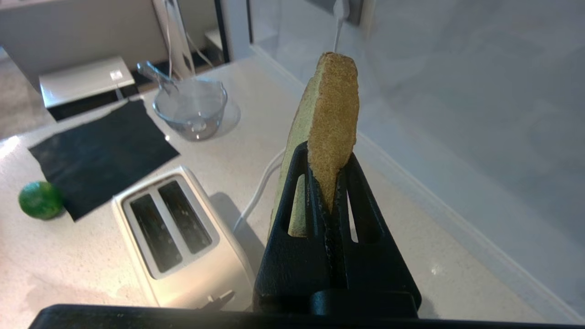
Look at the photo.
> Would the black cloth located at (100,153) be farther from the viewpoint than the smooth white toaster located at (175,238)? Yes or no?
yes
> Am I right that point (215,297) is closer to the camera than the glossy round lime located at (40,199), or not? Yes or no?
yes
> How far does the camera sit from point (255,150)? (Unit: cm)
73.3 centimetres.
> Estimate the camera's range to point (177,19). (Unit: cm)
I'd estimate 177.5 centimetres.
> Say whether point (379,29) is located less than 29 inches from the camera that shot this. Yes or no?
yes
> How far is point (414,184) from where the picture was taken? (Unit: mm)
Point (414,184) sits about 622 millimetres away.
